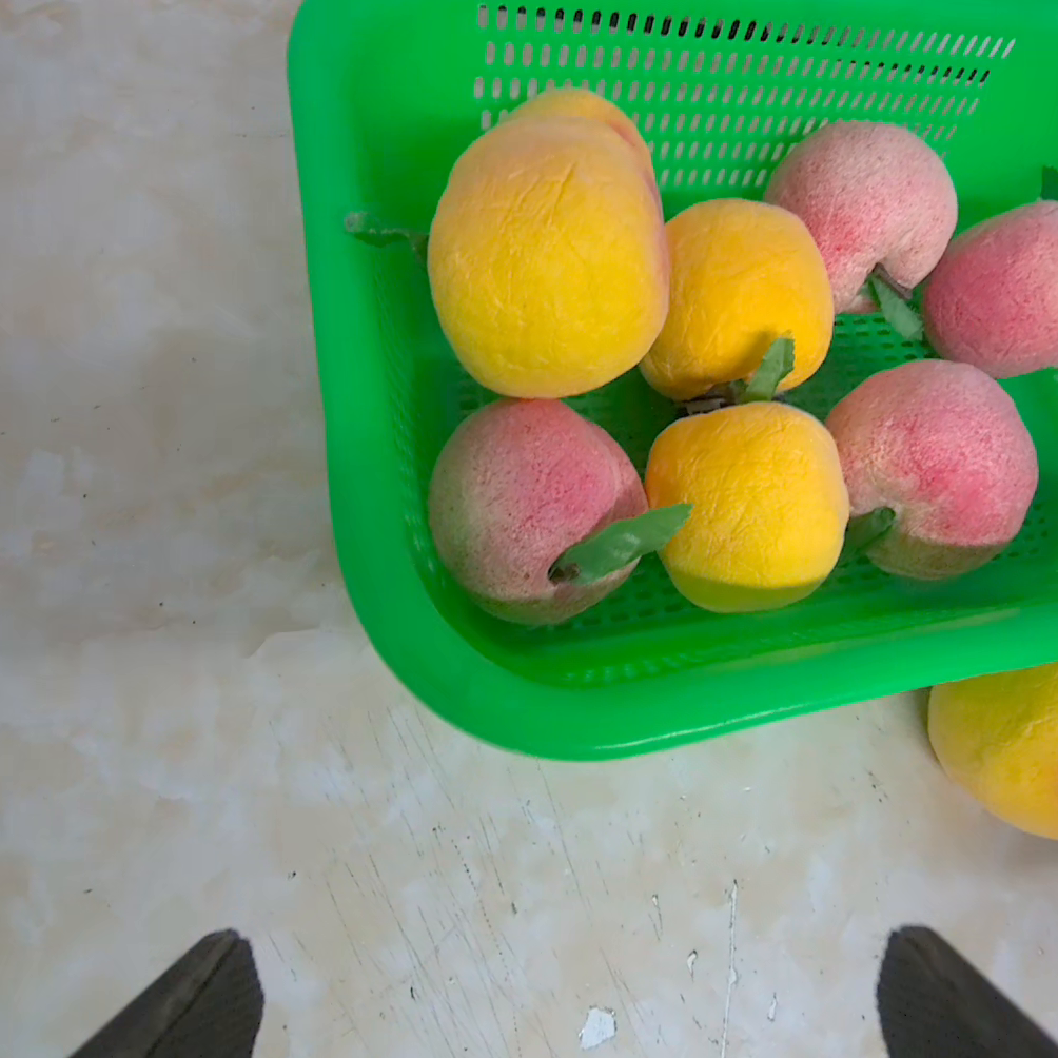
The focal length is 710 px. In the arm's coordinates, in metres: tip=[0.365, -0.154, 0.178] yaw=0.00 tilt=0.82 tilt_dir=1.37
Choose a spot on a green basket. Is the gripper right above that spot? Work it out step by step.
Green basket: pixel (633, 722)
Spot straight below the gripper: (464, 892)
Gap right in the picture ≈ 0.034 m
Gap up in the picture ≈ 0.043 m
Picture right, in the arm's axes = (cos(yaw), sin(yaw)) = (cos(0.00), sin(0.00)) = (1.000, 0.000)
Picture up, in the arm's axes = (-sin(yaw), cos(yaw)) = (0.000, 1.000)
Move = gap right × picture right + gap up × picture up = 0.034 × (1.000, 0.000) + 0.043 × (0.000, 1.000) = (0.034, 0.043) m
New position = tip + move = (0.365, -0.154) + (0.034, 0.043) = (0.399, -0.111) m
Distance to move = √(0.034² + 0.043²) = 0.055 m
Lined up (within 0.02 m)? 0.055 ≥ 0.02, so no
